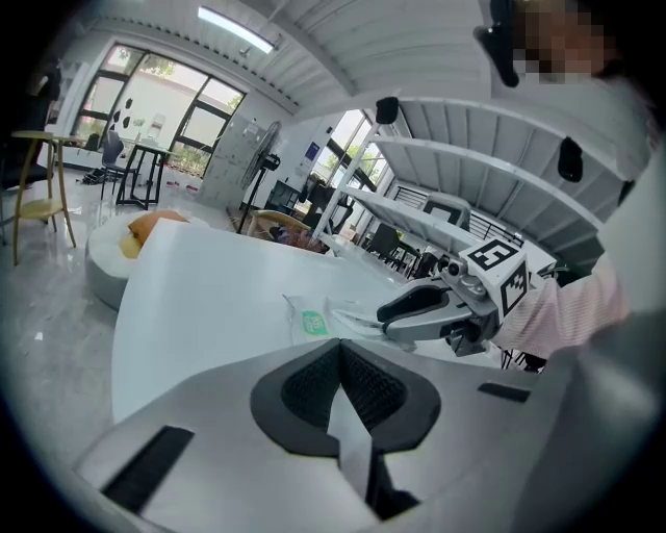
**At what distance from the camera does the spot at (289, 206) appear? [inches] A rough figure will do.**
About 159 in.

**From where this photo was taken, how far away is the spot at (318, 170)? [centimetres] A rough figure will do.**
433 cm from the camera.

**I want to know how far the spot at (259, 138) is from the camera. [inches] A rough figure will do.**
The camera is 97 in from the spot at (259, 138).

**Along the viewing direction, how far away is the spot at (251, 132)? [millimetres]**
Its depth is about 2308 mm.

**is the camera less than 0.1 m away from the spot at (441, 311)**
no

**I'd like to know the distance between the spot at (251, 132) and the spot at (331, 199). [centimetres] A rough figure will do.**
About 296 cm, straight-line.

